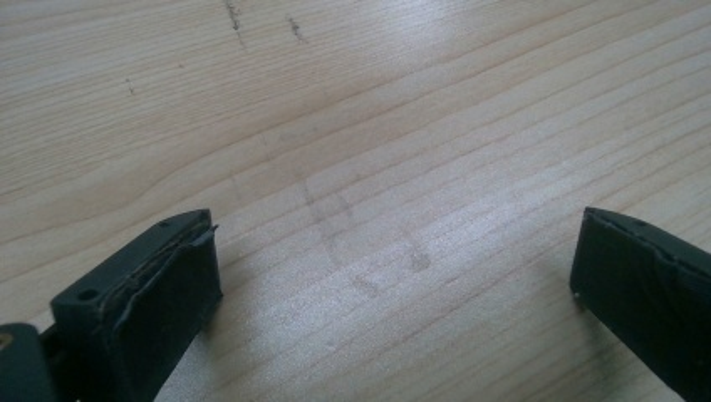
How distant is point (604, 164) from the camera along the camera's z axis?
0.11 m

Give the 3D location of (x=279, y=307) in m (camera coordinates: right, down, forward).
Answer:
(-0.020, 0.028, 0.095)

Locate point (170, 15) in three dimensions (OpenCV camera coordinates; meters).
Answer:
(-0.075, -0.075, 0.145)

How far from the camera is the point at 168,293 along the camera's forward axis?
0.222ft

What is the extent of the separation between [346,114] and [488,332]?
0.258 ft

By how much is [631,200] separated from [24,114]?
0.20m

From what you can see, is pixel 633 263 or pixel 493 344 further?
pixel 493 344

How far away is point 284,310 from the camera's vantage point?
9.4 centimetres

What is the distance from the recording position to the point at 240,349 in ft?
0.30

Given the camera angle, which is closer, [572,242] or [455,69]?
[572,242]

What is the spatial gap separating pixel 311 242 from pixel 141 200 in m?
0.05

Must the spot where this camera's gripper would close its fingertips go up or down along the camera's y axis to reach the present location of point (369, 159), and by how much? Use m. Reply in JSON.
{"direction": "up", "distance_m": 0.020}

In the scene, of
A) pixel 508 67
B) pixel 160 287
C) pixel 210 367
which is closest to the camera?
pixel 160 287

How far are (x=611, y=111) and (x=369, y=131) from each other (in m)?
0.08

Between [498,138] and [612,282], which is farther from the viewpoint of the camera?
[498,138]

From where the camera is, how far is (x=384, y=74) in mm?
130

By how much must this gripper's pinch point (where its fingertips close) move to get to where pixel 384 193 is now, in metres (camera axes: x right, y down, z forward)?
(-0.001, -0.010, -0.004)

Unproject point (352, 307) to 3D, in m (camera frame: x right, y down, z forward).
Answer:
(-0.001, 0.028, 0.095)

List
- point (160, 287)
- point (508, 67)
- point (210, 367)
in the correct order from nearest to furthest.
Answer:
point (160, 287), point (210, 367), point (508, 67)

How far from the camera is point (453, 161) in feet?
0.37

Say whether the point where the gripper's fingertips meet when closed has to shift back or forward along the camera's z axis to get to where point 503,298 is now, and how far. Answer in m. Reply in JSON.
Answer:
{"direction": "back", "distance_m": 0.018}

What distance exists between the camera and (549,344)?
0.296ft

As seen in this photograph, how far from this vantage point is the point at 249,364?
0.292ft

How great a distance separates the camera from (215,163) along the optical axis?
0.375ft

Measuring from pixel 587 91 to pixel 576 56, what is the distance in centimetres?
1.7

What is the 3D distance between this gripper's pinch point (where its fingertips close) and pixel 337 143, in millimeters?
31

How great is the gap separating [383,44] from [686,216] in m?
0.11
